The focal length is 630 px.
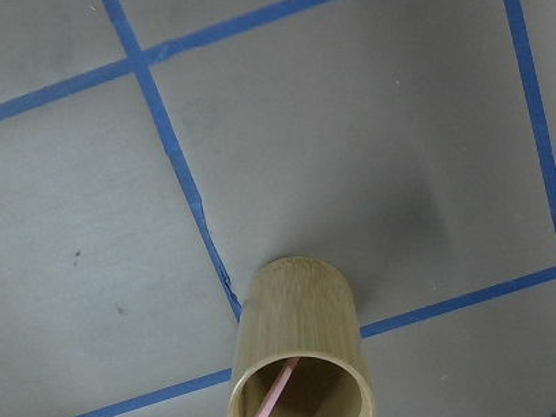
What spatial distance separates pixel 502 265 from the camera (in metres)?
0.453

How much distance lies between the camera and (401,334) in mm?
474

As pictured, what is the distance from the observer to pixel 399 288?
1.512ft

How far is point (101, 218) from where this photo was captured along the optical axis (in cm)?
44.8

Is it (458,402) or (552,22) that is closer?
(552,22)

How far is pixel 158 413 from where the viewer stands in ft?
1.646

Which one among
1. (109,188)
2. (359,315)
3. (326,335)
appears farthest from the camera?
(359,315)

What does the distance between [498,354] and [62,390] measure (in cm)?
33.5

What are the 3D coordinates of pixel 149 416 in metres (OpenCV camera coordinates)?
(-0.101, 0.163, 0.503)

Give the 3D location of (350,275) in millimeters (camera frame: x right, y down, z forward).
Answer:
(53, 49, 458)

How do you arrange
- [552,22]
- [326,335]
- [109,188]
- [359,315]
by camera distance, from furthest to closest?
1. [359,315]
2. [109,188]
3. [552,22]
4. [326,335]

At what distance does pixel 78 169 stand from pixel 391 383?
280 millimetres

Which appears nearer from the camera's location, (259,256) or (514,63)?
(514,63)

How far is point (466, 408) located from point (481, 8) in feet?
0.989

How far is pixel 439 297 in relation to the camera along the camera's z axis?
463 millimetres

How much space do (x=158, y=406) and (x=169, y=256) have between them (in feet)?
0.421

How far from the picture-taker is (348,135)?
423 mm

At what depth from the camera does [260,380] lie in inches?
15.43

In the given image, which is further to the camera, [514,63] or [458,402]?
[458,402]

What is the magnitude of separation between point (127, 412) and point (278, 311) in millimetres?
195

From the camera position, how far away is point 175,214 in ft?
1.462

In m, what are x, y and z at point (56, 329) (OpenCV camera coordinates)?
(-0.164, 0.089, 0.478)
